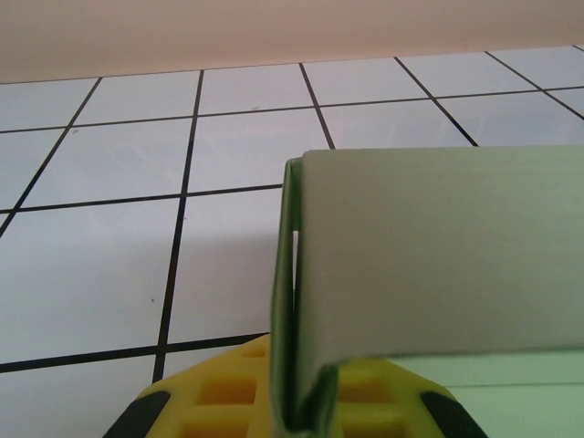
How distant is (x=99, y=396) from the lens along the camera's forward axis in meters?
0.134

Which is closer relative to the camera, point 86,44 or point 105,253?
point 105,253

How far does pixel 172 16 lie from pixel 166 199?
24.3cm

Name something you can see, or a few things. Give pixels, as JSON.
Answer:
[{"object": "paper box", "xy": [438, 255]}]

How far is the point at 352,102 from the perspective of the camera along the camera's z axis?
11.92 inches

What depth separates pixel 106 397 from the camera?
134 mm

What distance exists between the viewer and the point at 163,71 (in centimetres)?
36.3

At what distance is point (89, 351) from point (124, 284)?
0.034 meters

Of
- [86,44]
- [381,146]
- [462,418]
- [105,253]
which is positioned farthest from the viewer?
[86,44]

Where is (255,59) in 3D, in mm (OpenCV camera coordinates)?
(-37, -174, 388)

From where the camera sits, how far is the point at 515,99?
0.984 ft

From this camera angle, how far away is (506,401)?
12.5 centimetres

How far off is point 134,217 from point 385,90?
23.5cm

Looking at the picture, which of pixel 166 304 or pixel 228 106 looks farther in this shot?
pixel 228 106

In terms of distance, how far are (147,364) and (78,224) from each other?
103mm

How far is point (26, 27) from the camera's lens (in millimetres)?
351

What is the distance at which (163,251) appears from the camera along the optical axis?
0.187 metres

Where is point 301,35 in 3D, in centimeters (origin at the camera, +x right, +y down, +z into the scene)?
(1.2, -19.9, 38.4)
